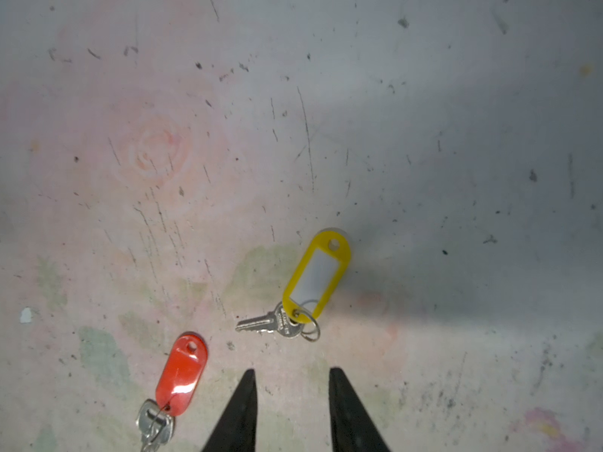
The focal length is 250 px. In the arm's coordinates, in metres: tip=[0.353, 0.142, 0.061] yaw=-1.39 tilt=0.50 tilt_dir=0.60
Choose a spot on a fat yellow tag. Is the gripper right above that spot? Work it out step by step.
Fat yellow tag: pixel (317, 274)
Spot straight below the gripper: (305, 333)
Gap right in the picture ≈ 0.007 m
Gap up in the picture ≈ 0.030 m
Picture right, in the arm's axes = (cos(yaw), sin(yaw)) = (cos(-1.39), sin(-1.39)) = (0.180, -0.984)
Picture up, in the arm's axes = (-sin(yaw), cos(yaw)) = (0.984, 0.180)
Move = gap right · picture right + gap up · picture up = 0.007 · (0.180, -0.984) + 0.030 · (0.984, 0.180) = (0.031, -0.001) m
New position = tip + move = (0.353, 0.142) + (0.031, -0.001) = (0.384, 0.141) m
Length of the move = √(0.031² + (-0.001)²) = 0.031 m
Lined up (within 0.02 m)? 0.031 ≥ 0.02, so no
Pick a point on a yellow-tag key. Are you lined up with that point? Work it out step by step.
Yellow-tag key: pixel (271, 324)
Spot straight below the gripper: (305, 333)
Gap right in the picture ≈ -0.019 m
Gap up in the picture ≈ 0.003 m
Picture right, in the arm's axes = (cos(yaw), sin(yaw)) = (cos(-1.39), sin(-1.39)) = (0.180, -0.984)
Picture up, in the arm's axes = (-sin(yaw), cos(yaw)) = (0.984, 0.180)
Move = gap right · picture right + gap up · picture up = -0.019 · (0.180, -0.984) + 0.003 · (0.984, 0.180) = (0.000, 0.019) m
New position = tip + move = (0.353, 0.142) + (0.000, 0.019) = (0.353, 0.161) m
Length of the move = √(0.000² + 0.019²) = 0.019 m
Lined up (within 0.02 m)? 0.019 < 0.02, so yes
